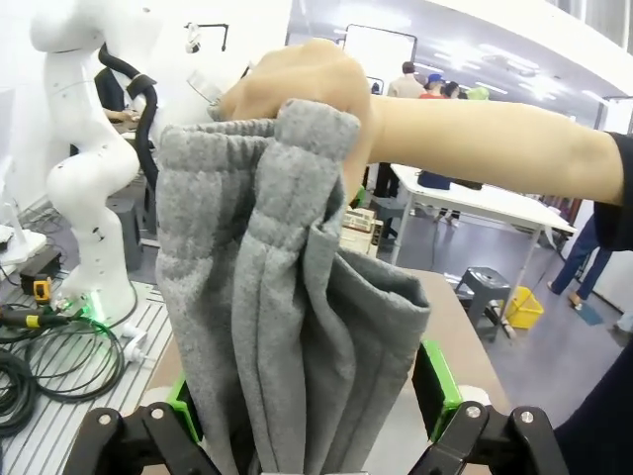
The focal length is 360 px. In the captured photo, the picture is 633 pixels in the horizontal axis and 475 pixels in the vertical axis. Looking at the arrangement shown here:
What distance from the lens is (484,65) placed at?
5087 millimetres

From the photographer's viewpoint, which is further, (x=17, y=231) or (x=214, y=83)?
(x=17, y=231)

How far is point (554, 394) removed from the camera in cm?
168.4

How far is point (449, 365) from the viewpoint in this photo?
602 mm

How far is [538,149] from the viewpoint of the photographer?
258 millimetres

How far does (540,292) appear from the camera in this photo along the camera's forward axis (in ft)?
9.439

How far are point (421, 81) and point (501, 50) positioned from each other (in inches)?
69.97

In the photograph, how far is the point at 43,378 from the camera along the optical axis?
0.533 m

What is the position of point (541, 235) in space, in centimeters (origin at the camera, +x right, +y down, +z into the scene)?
(310.3, -15.3, 426.7)

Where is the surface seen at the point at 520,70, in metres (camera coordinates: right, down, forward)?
(3.327, -2.855, 4.672)

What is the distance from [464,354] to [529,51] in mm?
5002

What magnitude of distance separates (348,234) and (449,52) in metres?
5.064

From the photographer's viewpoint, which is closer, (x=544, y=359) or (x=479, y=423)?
(x=479, y=423)

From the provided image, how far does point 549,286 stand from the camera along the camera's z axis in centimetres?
299.9

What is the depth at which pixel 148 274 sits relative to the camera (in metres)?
2.199

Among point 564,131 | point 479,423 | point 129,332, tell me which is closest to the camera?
point 479,423

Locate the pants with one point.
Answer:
[277,277]

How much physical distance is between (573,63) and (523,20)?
106.4cm
